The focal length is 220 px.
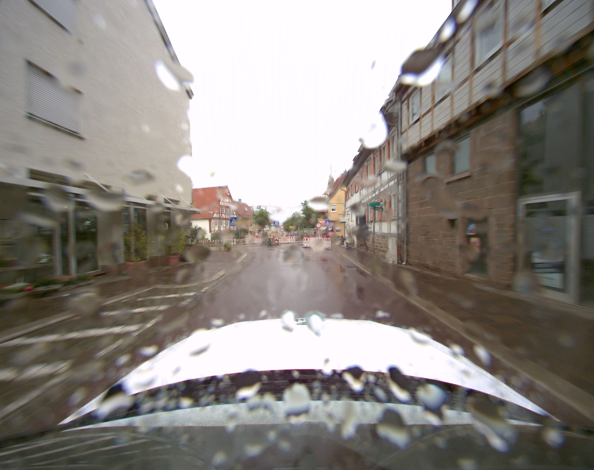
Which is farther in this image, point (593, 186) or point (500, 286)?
point (500, 286)

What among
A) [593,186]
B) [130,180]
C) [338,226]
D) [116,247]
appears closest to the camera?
[593,186]

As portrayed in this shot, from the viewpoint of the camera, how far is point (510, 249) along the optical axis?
531 centimetres

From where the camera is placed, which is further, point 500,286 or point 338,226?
point 338,226

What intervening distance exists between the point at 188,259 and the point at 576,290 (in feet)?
47.1

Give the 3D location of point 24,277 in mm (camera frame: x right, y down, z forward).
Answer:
(-6062, 943, 4863)

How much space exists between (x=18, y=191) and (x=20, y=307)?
2.65m

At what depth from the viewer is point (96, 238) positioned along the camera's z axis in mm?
7723

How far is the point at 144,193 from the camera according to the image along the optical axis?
9.50 metres

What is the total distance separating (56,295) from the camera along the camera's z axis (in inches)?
202

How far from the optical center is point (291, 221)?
56.9m

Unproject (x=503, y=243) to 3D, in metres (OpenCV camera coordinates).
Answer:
(4.94, 0.23, 5.42)

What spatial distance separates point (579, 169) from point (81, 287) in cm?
1143

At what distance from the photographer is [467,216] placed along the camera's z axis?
21.3ft

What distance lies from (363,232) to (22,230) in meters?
19.2

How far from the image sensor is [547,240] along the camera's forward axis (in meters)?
4.63

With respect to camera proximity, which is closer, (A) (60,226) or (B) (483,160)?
(B) (483,160)

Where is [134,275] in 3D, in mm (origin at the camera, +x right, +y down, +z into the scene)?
(-5792, 1414, 7706)

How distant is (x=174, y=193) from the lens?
1122 cm

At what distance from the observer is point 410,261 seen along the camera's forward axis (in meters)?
9.65

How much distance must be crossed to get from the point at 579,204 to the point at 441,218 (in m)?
3.52

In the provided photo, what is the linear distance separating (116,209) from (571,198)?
39.9 ft

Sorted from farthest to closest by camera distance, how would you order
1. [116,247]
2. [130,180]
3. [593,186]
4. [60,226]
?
[130,180] → [116,247] → [60,226] → [593,186]
